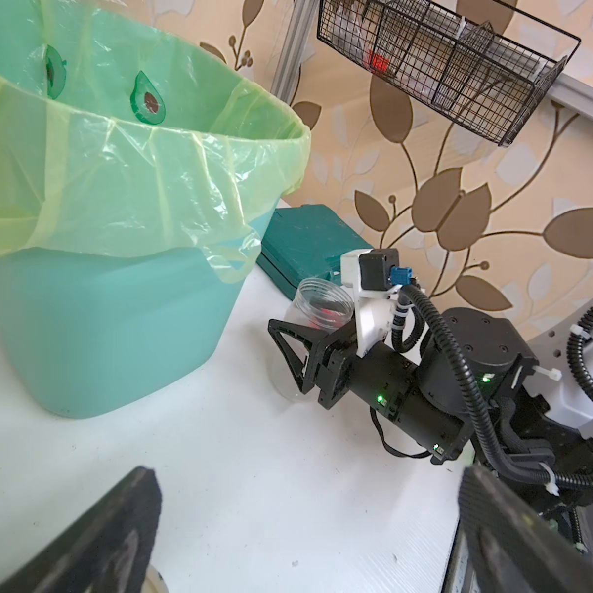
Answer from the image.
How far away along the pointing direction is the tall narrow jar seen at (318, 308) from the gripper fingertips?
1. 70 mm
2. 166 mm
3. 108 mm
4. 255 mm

4. 255 mm

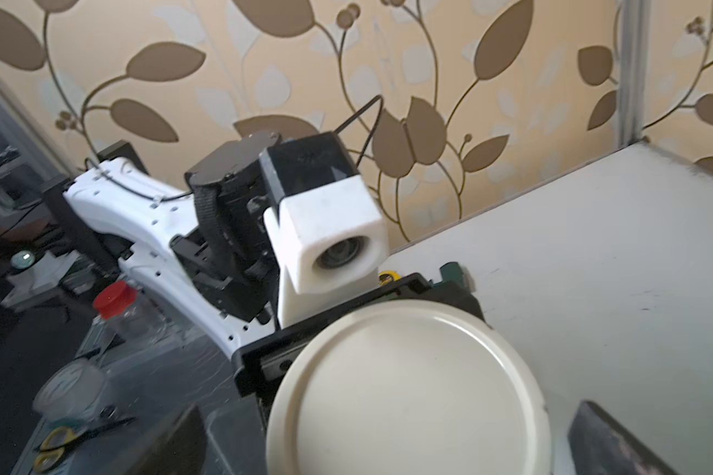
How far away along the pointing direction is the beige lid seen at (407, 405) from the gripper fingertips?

10 mm.

